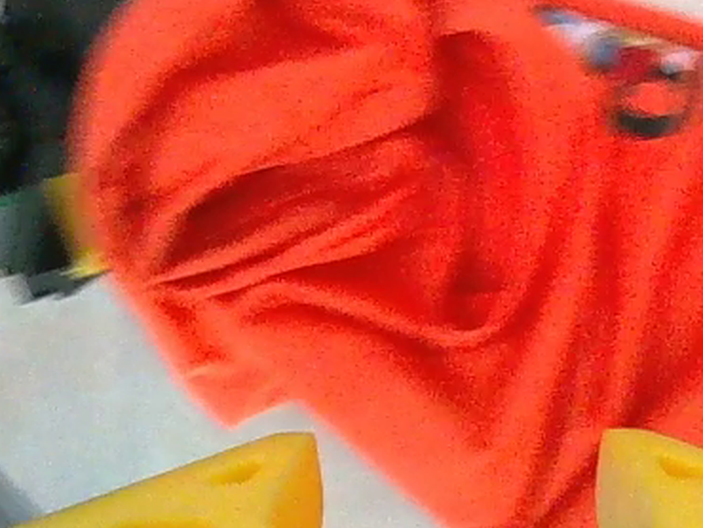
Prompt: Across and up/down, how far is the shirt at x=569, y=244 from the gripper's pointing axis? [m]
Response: right: 0.033, then down: 0.036

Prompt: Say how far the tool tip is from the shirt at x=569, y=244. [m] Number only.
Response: 0.126

